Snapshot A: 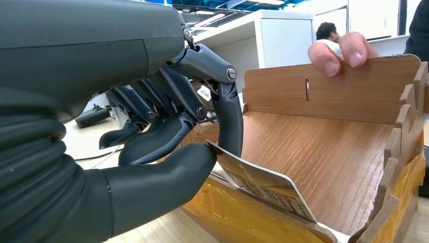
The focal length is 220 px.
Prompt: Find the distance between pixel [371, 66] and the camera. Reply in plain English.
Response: I'd estimate 20.8 cm.

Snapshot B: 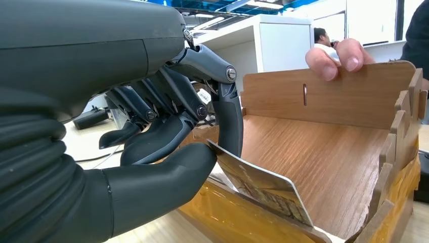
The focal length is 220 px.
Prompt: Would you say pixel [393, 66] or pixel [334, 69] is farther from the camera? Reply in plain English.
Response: It would be pixel [334, 69].

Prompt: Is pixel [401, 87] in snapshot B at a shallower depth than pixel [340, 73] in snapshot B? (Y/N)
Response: Y

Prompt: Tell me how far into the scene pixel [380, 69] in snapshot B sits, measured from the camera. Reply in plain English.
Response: It's 20.5 cm away.

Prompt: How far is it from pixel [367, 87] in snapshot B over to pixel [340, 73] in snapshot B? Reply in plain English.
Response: Looks like 2.9 cm.

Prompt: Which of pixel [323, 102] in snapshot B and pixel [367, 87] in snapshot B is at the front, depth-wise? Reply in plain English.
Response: Pixel [367, 87] in snapshot B, I think.

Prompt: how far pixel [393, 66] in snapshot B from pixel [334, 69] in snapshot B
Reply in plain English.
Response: My estimate is 4.9 cm.

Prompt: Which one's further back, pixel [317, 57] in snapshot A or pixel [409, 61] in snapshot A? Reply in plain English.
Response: Pixel [317, 57] in snapshot A.

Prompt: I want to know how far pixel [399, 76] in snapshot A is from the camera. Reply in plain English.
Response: Somewhere near 19.6 cm.

